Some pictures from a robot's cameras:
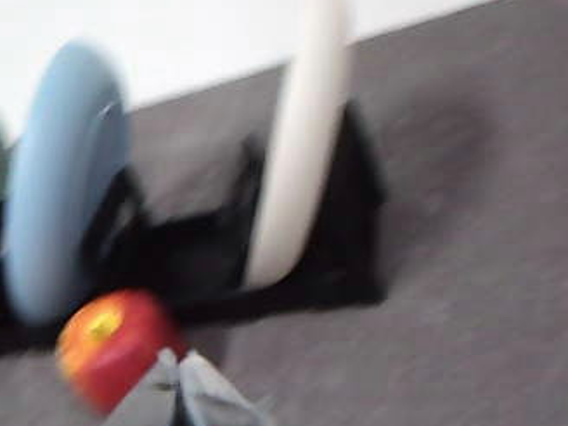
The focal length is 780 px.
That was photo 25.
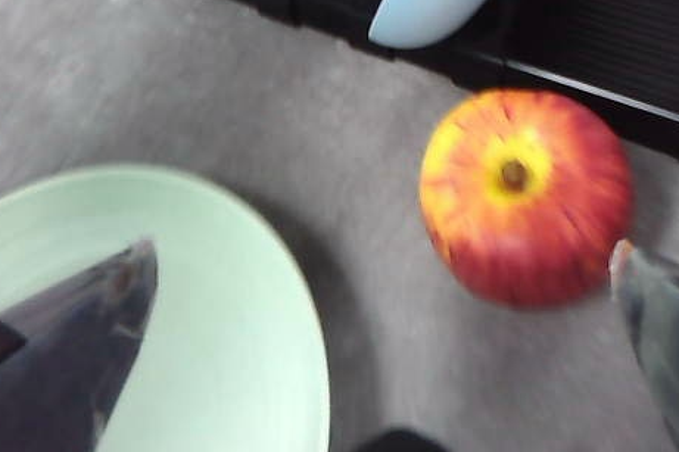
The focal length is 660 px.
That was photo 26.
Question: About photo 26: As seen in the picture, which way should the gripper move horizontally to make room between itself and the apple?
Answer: left

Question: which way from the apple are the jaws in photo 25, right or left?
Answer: right

